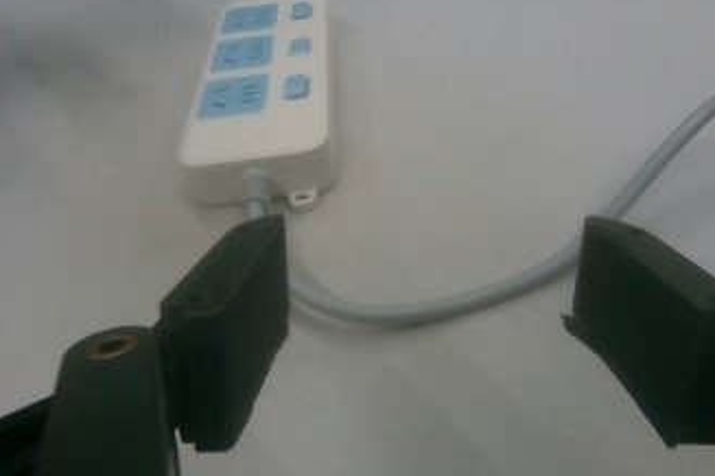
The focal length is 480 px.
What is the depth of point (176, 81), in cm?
31.0
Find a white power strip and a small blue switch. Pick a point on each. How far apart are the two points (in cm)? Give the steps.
White power strip: pixel (261, 116), depth ≈ 23.1 cm
Small blue switch: pixel (296, 84), depth ≈ 24.3 cm
Gap in the image plane ≈ 2.4 cm
Depth gap = 24.3 − 23.1 = 1.2 cm
Distance = √(gap in the image plane² + depth gap²) = √(2.4² + 1.2²) = 2.7 cm
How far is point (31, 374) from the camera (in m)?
0.185
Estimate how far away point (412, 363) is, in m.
0.177
